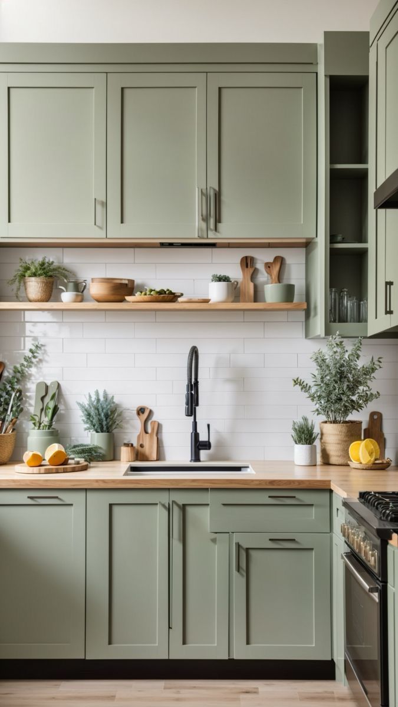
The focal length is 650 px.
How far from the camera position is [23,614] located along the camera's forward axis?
288cm

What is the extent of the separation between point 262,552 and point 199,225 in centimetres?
157

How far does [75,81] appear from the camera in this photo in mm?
3221

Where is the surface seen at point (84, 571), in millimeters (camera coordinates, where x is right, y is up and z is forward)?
(-511, -970, 2908)

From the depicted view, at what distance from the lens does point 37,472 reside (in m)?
2.99

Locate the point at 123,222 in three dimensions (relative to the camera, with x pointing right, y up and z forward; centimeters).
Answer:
(-37, 65, 323)

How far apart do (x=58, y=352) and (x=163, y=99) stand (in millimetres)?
1428

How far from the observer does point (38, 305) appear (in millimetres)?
3348

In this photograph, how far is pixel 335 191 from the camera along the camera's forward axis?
347cm

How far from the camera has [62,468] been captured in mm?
3035

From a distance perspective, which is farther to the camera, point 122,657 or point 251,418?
point 251,418

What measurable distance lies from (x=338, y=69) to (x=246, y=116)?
48 cm

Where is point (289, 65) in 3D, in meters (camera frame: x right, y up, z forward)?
(0.45, 1.42, 3.22)

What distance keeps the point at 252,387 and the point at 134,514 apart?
3.36 feet

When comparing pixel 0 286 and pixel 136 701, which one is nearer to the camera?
pixel 136 701

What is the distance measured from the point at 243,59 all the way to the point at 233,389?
5.49ft

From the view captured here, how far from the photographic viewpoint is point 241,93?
322 centimetres

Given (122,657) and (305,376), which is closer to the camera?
(122,657)

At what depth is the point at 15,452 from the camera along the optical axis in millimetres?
3555

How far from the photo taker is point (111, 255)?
359 cm

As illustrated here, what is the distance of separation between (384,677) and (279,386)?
180 centimetres
